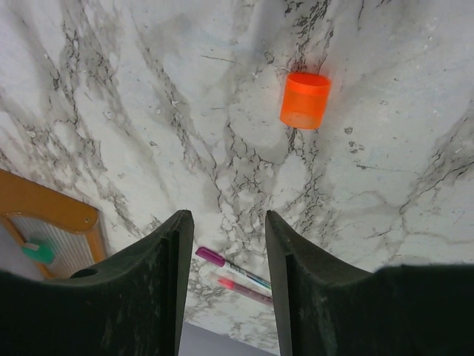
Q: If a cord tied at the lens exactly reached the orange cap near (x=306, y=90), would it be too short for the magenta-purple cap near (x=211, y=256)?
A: yes
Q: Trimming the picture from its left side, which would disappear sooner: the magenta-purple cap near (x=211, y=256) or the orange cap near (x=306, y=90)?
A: the magenta-purple cap
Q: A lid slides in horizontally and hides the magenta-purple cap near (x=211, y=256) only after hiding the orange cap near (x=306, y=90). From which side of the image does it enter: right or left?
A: right
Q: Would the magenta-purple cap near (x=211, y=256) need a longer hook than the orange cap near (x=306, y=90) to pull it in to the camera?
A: yes
